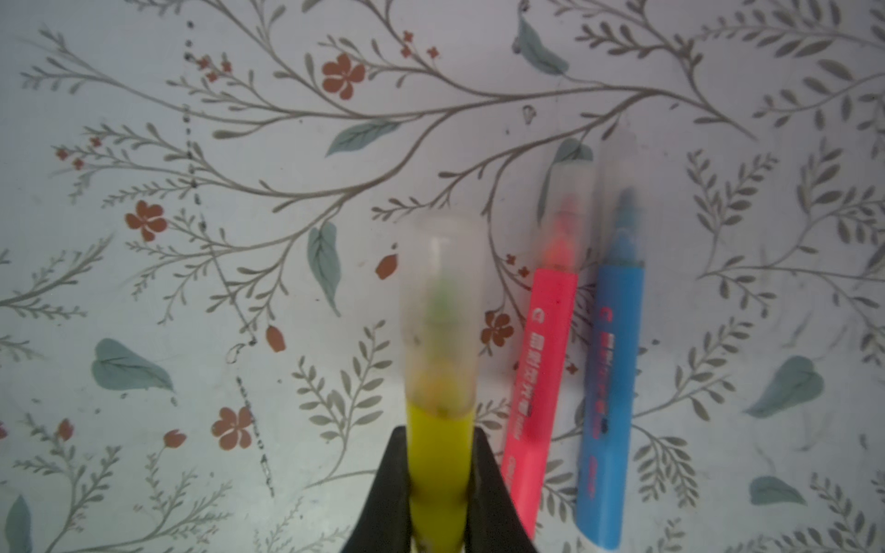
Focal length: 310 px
[request] Would a small pan to the right move the blue pen at (x=610, y=379) closer to the edge of the picture?
Options: yes | no
[reply] no
[request] If objects in the photo were listed from top to bottom, which of the pink pen at (x=554, y=286) or the blue pen at (x=610, y=379) would come later?
Options: the blue pen | the pink pen
[reply] the blue pen
[request] Left or right: which direction should I push the blue pen at (x=610, y=379) to close its gap with the photo's centre line?
Options: left | right
[reply] left
